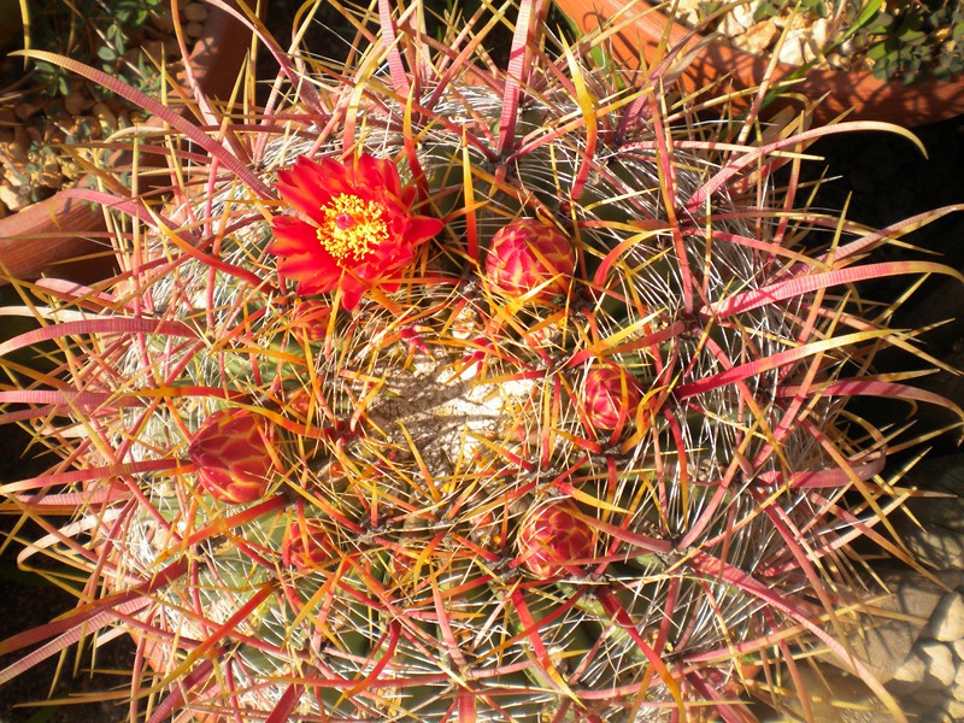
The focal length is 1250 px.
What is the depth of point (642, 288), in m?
0.432
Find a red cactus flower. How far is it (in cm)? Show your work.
Location: (347, 227)
Edge pixels: (275, 233), (440, 221)
Size in the image = sqrt((440 - 275)^2 + (233 - 221)^2) = 165 px
Real size: about 5.3 cm
Distance from the camera = focal length * real size / size in the image = 1250 * 5.3 / 165 = 40.2 cm
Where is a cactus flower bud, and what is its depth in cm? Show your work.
Location: (231, 456)
Edge pixels: (223, 410), (241, 503)
Size in the image = sqrt((241 - 223)^2 + (503 - 410)^2) = 95 px
Real size: about 3.2 cm
Distance from the camera = focal length * real size / size in the image = 1250 * 3.2 / 95 = 42.1 cm
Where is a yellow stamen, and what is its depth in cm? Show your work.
Location: (352, 227)
Edge pixels: (318, 234), (382, 219)
Size in the image = sqrt((382 - 318)^2 + (234 - 219)^2) = 66 px
Real size: about 2.1 cm
Distance from the camera = focal length * real size / size in the image = 1250 * 2.1 / 66 = 39.8 cm
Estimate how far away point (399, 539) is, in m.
0.432
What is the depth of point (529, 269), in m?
0.404
